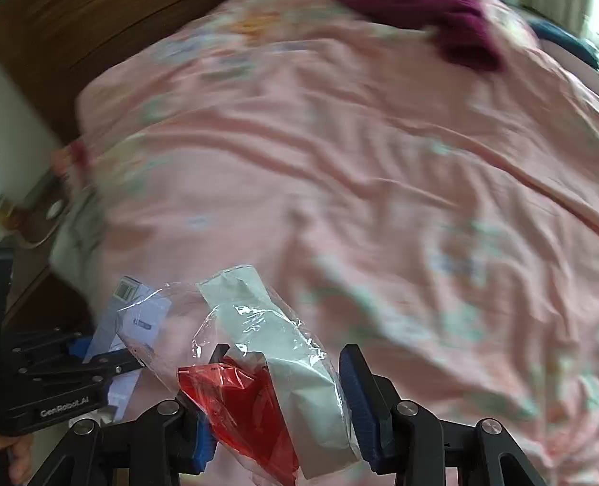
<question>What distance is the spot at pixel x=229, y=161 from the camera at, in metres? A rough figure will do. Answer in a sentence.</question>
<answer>The spot at pixel x=229, y=161 sits about 0.34 m away.</answer>
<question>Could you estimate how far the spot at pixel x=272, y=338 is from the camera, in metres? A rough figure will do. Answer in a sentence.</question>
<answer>It's 0.09 m away.</answer>
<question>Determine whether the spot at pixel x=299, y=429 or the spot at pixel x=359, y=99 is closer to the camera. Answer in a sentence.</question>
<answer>It's the spot at pixel x=299, y=429.</answer>
